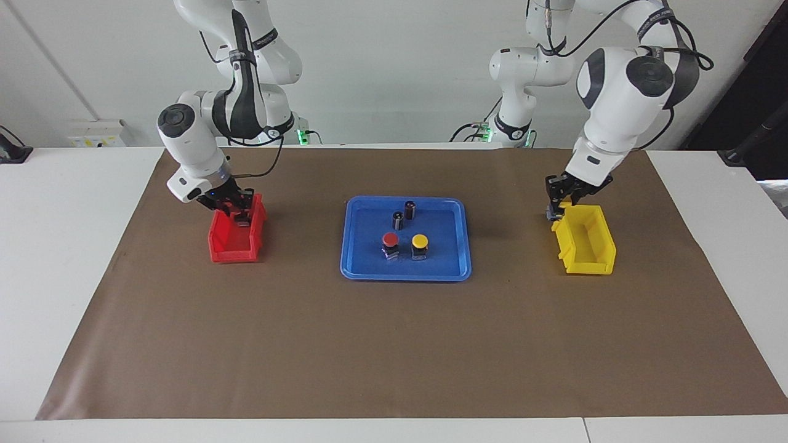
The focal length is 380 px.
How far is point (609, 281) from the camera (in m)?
0.970
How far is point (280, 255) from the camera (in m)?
1.002
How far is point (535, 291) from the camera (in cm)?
95.3
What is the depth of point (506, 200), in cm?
112.0
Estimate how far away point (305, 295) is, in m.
0.938
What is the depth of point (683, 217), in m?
1.105
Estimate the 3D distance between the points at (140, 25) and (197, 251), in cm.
110.5
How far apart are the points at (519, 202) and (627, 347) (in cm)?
45.7
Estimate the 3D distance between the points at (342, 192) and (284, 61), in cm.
40.6
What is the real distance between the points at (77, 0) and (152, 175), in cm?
86.7
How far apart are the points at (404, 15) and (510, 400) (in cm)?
141.5
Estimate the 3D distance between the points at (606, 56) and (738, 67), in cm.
174.7
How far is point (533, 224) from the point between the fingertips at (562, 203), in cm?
21.7
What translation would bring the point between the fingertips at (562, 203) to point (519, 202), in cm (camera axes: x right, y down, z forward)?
-1.3, -1.7, 25.5
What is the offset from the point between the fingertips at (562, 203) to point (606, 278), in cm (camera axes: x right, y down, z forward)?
16.3, 18.7, 11.4
